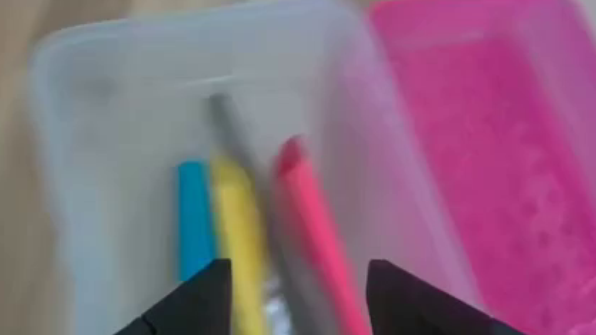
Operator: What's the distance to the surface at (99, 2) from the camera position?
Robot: Around 20.8 centimetres
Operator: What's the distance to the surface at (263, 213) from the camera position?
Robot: Around 19.2 centimetres
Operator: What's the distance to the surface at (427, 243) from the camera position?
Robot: Around 18.8 centimetres
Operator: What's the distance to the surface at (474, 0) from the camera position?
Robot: Around 24.4 centimetres
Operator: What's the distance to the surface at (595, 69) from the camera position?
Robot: Around 25.7 centimetres
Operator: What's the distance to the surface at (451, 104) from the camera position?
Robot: Around 25.0 centimetres
